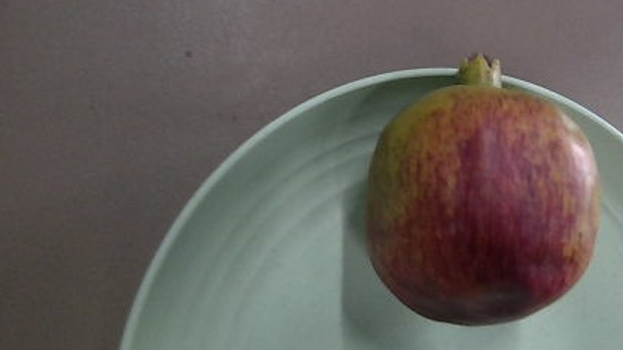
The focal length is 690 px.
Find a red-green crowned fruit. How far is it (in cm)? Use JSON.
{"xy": [485, 180], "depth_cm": 19.4}
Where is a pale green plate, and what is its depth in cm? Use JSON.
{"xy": [267, 340], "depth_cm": 22.8}
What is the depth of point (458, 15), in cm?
29.2
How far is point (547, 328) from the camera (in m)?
0.26
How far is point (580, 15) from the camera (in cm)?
31.3
